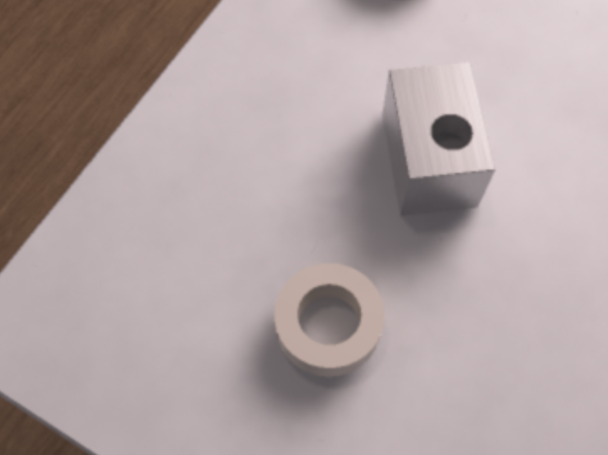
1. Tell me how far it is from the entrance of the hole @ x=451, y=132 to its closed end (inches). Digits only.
0.7
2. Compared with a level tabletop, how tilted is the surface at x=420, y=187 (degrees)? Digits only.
90
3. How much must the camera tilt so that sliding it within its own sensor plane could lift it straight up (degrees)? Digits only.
65
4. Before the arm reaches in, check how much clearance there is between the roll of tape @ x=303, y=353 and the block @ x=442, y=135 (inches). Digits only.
1.9
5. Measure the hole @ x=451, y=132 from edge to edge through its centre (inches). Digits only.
0.9
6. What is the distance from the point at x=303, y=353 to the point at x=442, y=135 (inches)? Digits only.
5.5
